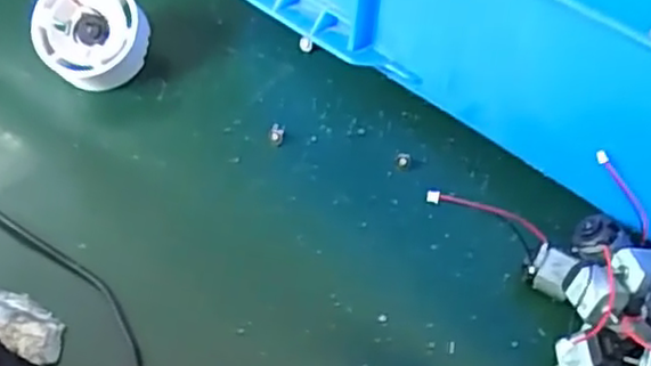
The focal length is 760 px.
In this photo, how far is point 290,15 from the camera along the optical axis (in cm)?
39.8

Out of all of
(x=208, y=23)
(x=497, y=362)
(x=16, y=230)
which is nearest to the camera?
(x=497, y=362)

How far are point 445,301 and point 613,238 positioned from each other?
7.3 centimetres

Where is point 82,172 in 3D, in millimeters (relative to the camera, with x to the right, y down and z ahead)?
(-119, -5, 370)

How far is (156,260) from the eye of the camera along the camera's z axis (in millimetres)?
339

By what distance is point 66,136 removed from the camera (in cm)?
38.6

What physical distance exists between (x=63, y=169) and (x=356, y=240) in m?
0.15

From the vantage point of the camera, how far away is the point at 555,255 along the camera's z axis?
0.32 m

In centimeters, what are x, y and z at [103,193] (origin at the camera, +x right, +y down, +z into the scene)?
(-10.7, 0.5, 36.2)

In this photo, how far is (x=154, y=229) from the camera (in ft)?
1.15

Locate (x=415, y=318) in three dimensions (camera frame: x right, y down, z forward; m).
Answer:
(0.038, 0.058, 0.321)

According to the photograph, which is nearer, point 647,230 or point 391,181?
point 647,230

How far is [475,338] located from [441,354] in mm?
17

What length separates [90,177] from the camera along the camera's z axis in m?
0.37

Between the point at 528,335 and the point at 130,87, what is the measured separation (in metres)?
0.24

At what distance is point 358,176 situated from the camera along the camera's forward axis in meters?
0.36

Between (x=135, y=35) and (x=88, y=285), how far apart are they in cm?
12.9

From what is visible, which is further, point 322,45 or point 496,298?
point 322,45

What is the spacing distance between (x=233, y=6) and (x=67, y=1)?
0.283 ft

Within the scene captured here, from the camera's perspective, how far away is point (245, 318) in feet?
1.05

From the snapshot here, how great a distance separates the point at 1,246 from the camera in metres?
0.35

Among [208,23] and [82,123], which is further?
[208,23]

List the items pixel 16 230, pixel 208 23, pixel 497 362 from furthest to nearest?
pixel 208 23, pixel 16 230, pixel 497 362
